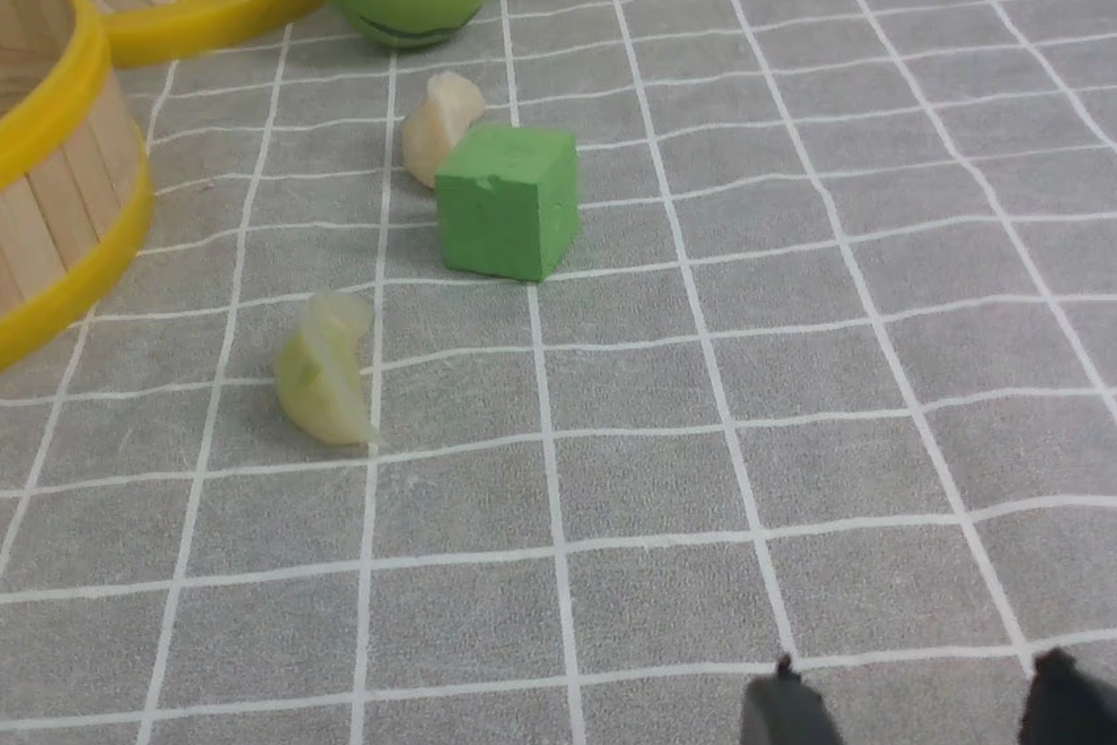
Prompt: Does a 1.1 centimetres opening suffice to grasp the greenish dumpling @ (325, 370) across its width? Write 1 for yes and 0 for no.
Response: 0

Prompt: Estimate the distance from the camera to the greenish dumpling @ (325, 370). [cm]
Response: Around 32.9 centimetres.

